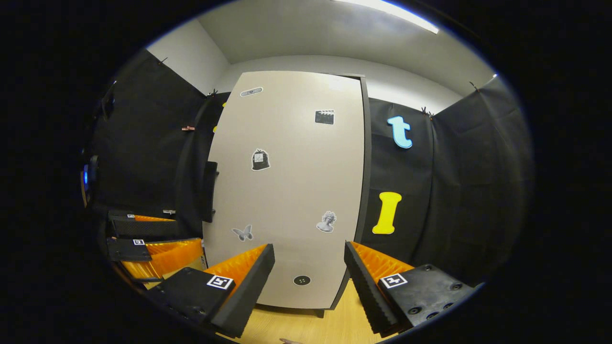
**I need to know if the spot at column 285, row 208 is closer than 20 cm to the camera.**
nope

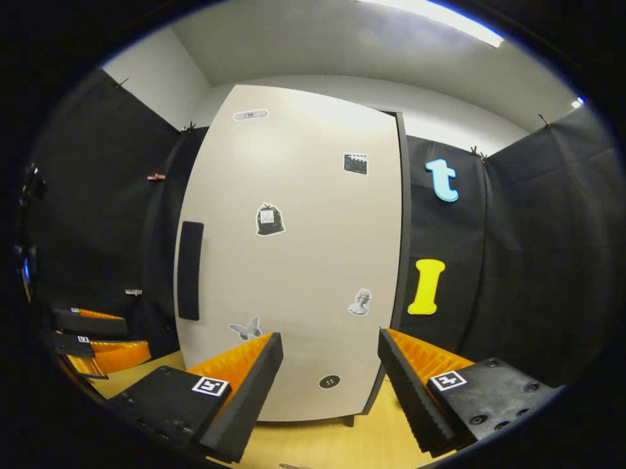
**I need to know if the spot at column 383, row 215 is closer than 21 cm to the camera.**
nope

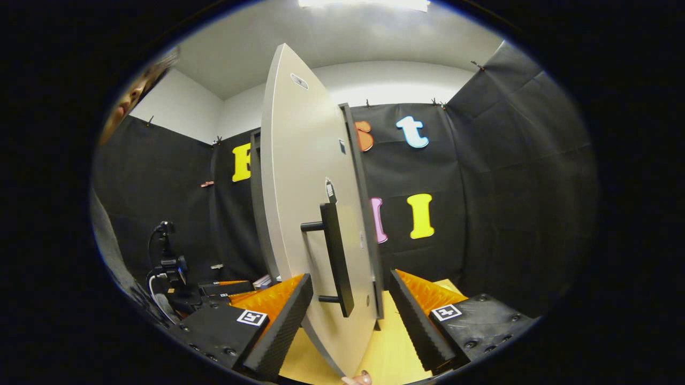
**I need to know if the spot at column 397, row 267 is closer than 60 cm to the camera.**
nope

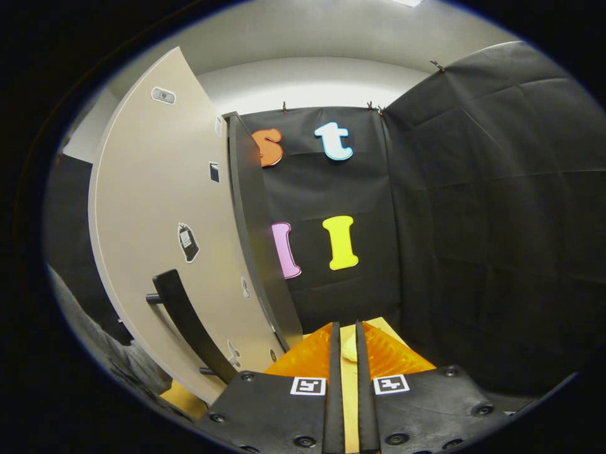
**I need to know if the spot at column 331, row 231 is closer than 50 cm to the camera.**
nope

